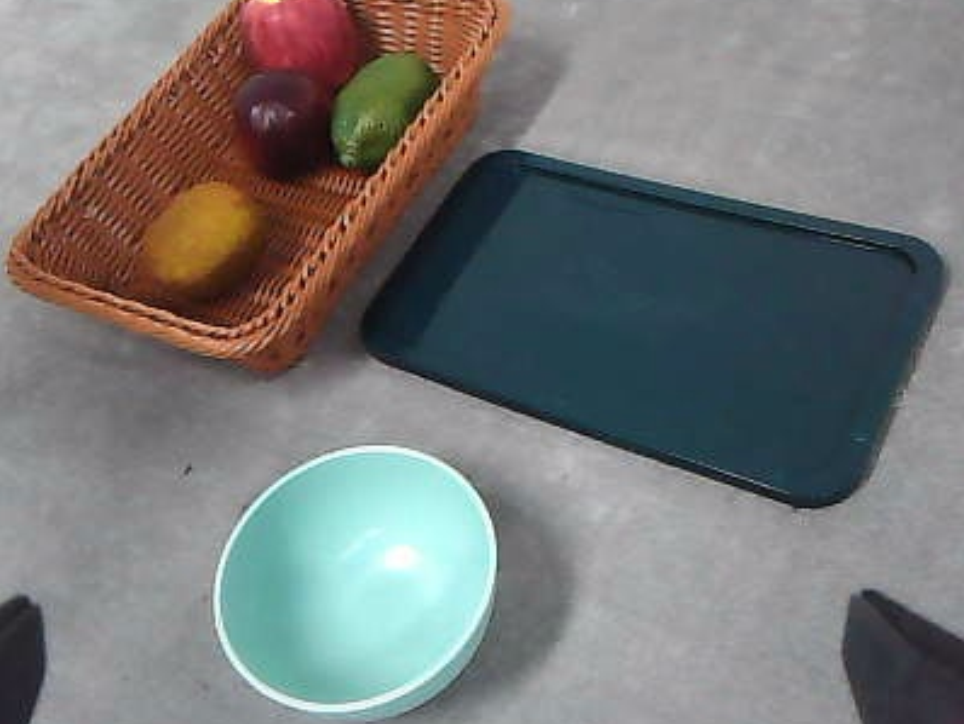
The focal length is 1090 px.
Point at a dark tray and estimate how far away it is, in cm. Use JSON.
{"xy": [657, 320], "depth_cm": 55.5}
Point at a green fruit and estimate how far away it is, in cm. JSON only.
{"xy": [381, 102], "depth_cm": 61.9}
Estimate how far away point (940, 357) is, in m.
0.511
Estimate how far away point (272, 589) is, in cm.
47.2
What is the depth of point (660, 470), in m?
0.508
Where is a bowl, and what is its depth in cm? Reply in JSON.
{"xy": [357, 579], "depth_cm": 49.3}
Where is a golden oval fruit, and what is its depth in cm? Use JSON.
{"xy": [199, 238], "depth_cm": 58.4}
